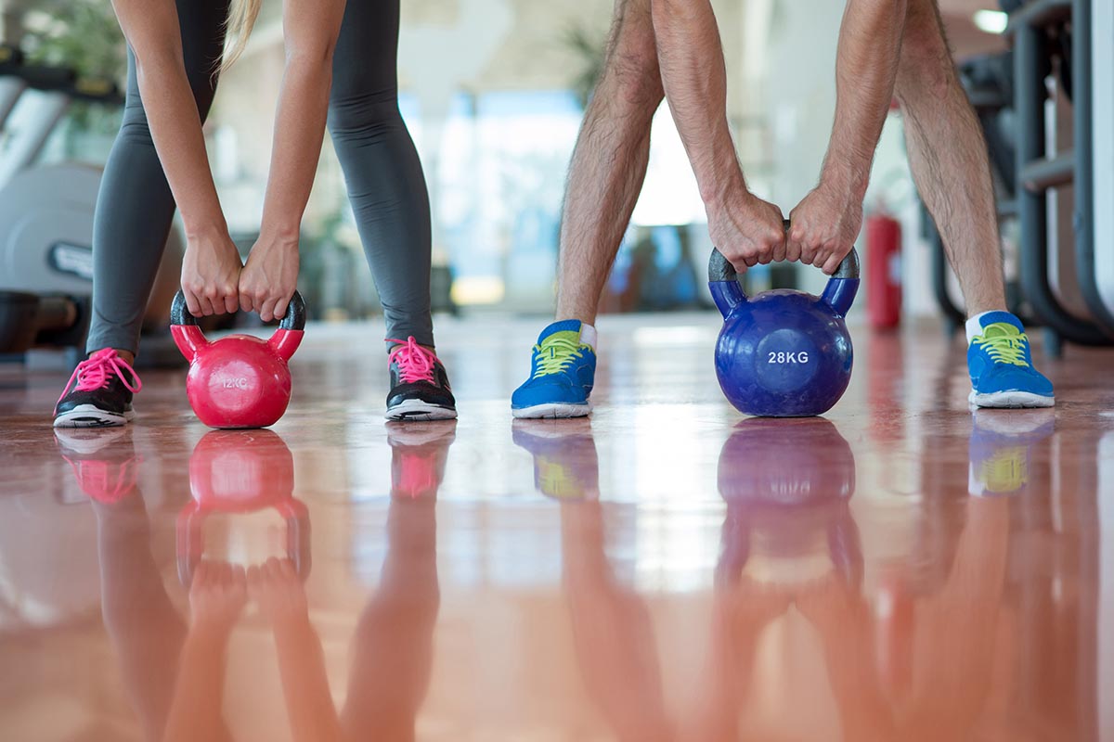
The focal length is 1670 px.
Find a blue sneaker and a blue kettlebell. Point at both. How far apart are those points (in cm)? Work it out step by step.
Blue sneaker: at (1004, 366), depth ≈ 244.1 cm
Blue kettlebell: at (783, 343), depth ≈ 230.3 cm
Gap in the image plane ≈ 34.4 cm
Depth gap = 244.1 − 230.3 = 13.8 cm
Total distance = √(gap in the image plane² + depth gap²) = √(34.4² + 13.8²) = 37.1 cm
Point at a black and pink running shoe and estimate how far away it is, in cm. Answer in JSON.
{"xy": [98, 392], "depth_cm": 252.1}
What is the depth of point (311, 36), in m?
2.253
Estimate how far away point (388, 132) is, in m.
2.547
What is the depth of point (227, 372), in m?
2.378
